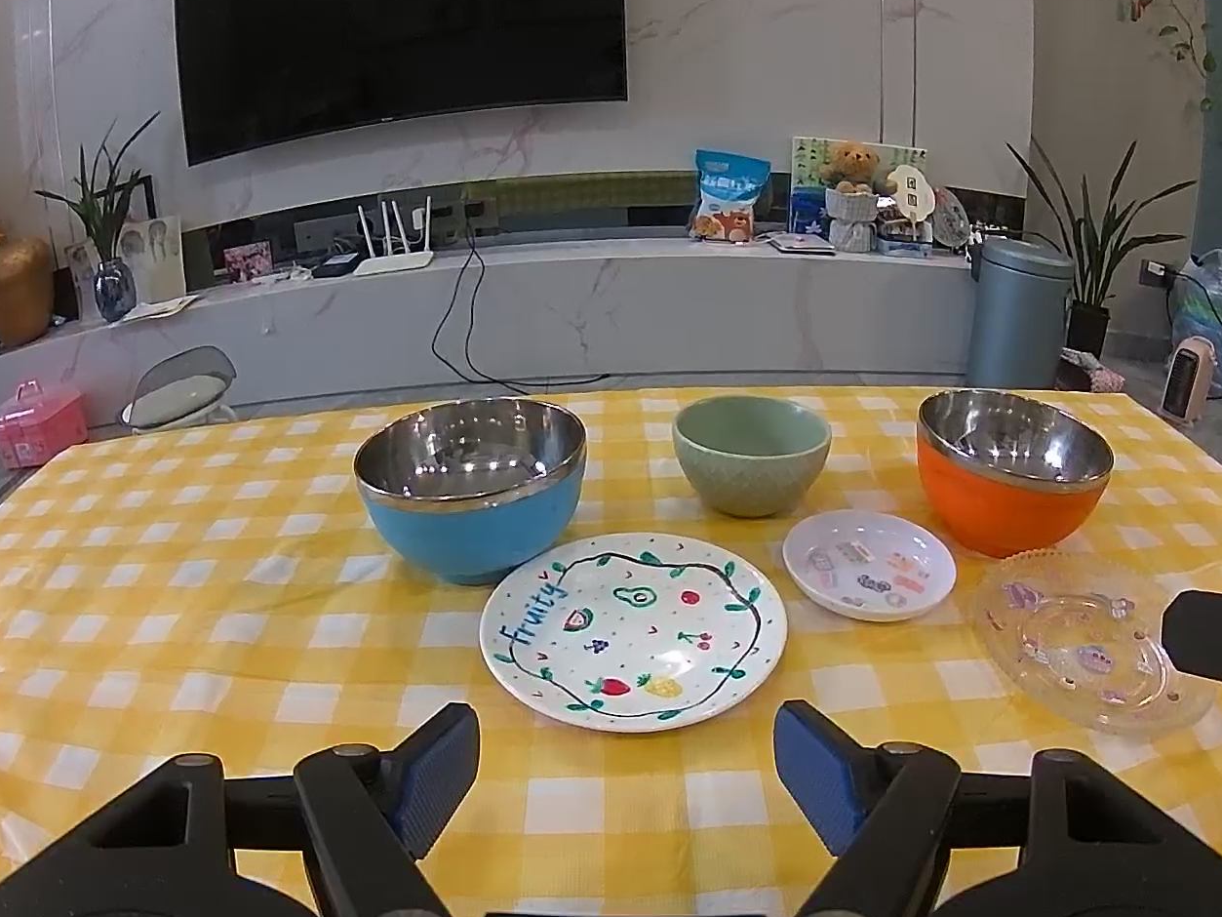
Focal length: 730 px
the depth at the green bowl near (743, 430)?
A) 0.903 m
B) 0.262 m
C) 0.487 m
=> C
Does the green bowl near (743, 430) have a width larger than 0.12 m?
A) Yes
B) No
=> B
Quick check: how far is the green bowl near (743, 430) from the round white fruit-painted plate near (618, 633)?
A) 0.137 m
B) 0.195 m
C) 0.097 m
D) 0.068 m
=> B
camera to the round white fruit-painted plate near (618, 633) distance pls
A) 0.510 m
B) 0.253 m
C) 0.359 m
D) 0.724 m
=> C
